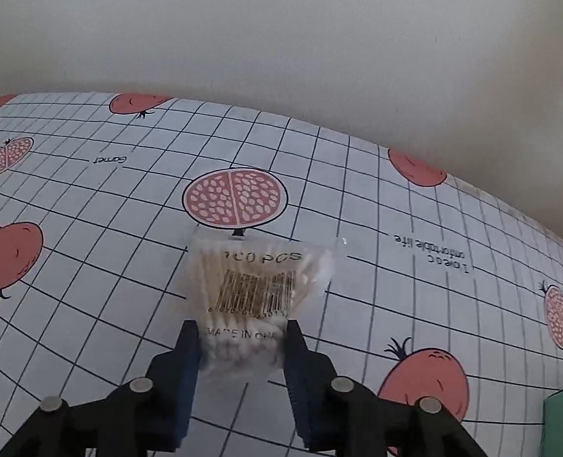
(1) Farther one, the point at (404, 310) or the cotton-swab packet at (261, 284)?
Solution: The point at (404, 310)
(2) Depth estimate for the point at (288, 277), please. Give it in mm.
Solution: ~135mm
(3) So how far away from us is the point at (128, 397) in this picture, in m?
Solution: ~0.06m
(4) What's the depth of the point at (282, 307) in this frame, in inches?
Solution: ~5in
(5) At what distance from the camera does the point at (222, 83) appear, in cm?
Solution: ~32cm
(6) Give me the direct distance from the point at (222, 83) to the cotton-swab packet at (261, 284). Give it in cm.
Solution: ~28cm
